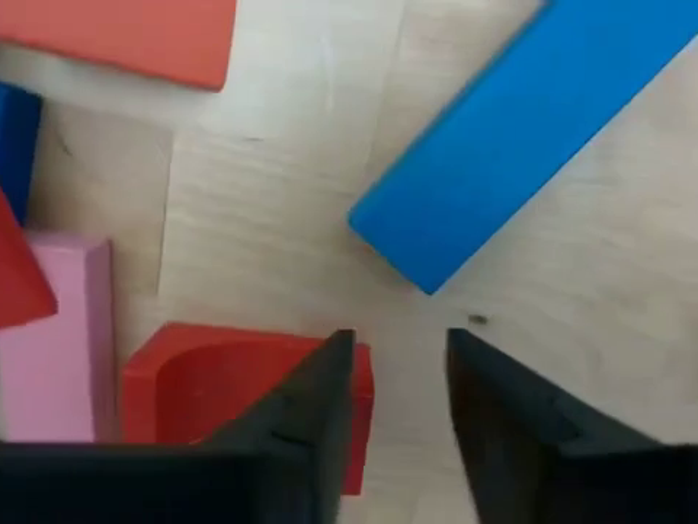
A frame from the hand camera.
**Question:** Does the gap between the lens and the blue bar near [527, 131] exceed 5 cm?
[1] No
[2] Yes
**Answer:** [2] Yes

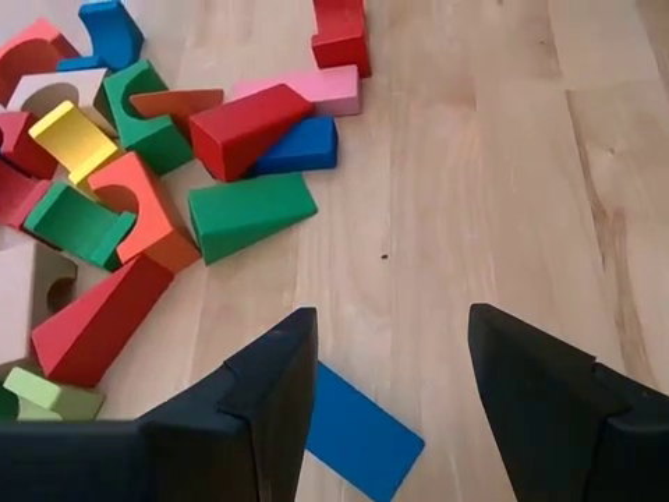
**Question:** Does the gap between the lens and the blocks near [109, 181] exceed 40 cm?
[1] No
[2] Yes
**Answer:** [1] No

